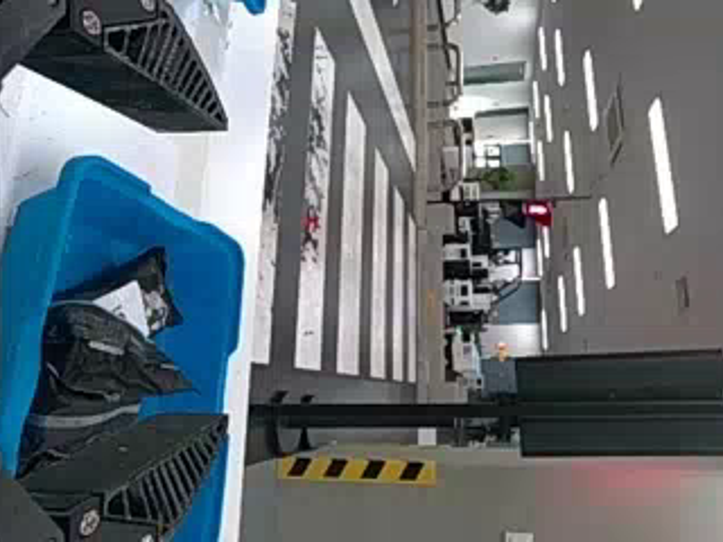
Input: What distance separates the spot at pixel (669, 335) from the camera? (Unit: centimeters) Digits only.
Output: 420.7
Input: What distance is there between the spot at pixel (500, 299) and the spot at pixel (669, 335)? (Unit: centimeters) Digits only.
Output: 493.5
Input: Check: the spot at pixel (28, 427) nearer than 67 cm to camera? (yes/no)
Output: yes
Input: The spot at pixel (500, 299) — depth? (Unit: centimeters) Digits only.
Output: 913.9
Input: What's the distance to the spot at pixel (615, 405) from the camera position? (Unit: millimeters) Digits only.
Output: 1486
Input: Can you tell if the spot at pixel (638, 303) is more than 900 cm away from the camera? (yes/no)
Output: no
